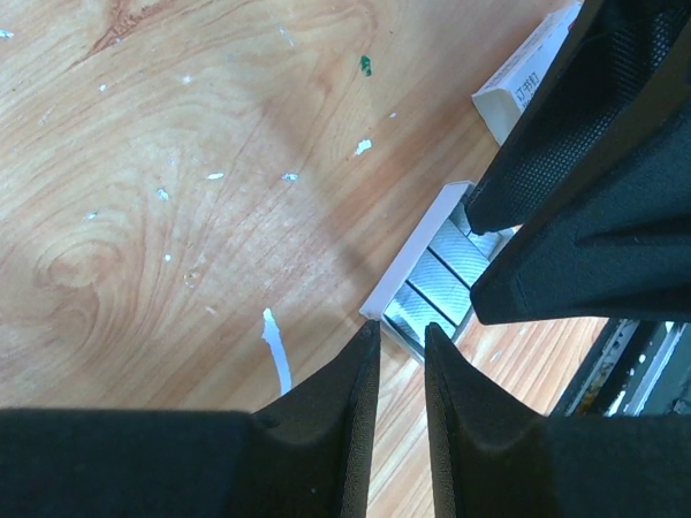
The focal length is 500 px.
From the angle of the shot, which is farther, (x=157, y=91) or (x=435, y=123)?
(x=435, y=123)

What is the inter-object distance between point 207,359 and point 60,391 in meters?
0.03

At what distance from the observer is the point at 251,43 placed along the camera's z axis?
14.2cm

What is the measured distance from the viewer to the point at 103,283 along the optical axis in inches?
5.07

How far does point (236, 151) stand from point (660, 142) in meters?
0.10

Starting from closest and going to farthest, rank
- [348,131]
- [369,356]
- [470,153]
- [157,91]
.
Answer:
[369,356] → [157,91] → [348,131] → [470,153]

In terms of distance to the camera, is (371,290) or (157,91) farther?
(371,290)

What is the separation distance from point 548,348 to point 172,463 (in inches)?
7.65

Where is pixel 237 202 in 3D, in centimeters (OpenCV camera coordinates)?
(-2.9, -1.6, 14.2)

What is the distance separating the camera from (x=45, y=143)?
123 mm

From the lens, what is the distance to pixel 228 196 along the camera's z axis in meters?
0.14

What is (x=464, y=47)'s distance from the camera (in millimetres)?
174

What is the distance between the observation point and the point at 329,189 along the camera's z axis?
154mm

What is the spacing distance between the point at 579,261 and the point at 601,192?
0.066 ft

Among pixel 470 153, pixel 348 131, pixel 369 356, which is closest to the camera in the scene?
pixel 369 356

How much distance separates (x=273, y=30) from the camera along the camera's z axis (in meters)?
0.14

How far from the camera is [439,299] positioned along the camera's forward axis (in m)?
0.16

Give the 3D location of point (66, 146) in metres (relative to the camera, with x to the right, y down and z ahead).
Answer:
(-0.065, -0.026, 0.124)

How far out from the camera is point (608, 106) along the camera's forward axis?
12.9cm

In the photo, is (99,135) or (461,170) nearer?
(99,135)

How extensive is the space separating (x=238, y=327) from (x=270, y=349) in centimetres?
1.1

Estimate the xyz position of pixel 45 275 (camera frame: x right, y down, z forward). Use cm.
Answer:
(-6.9, 0.4, 12.4)
